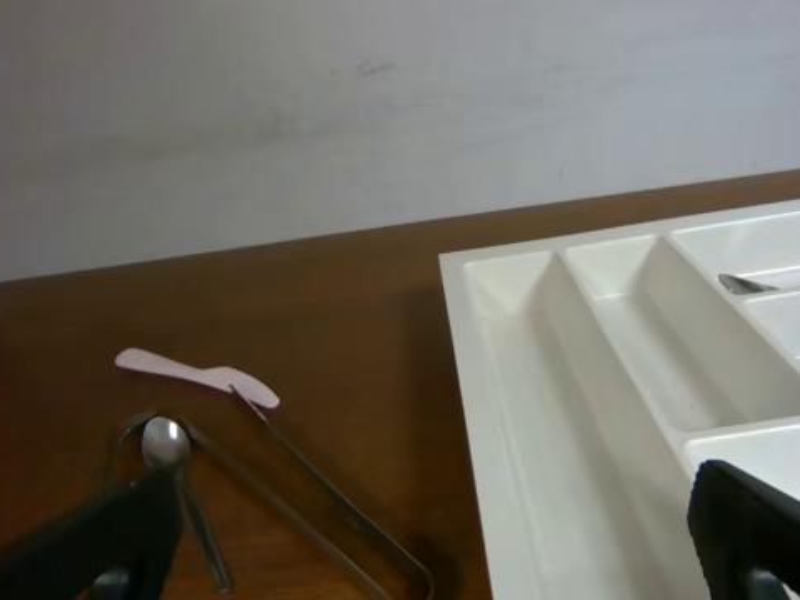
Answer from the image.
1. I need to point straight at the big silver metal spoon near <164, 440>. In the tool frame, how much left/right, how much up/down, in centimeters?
The alignment correction needed for the big silver metal spoon near <164, 440> in the gripper's frame is 17.5 centimeters to the left and 15.8 centimeters down.
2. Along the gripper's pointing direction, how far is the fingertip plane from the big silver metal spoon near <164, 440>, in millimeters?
197 millimeters in the pointing direction.
